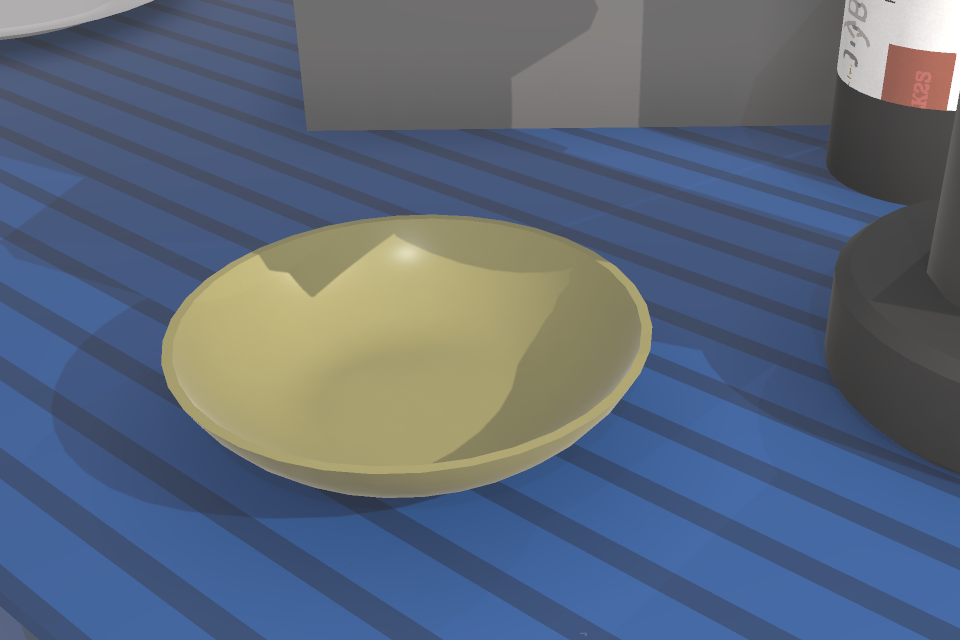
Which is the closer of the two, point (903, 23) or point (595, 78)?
Point (903, 23)
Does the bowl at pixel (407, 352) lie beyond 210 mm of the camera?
Yes
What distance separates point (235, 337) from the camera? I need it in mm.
378 mm
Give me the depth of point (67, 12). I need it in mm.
713 mm
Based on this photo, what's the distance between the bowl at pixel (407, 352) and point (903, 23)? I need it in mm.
220 mm
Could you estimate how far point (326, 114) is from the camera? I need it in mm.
558 mm
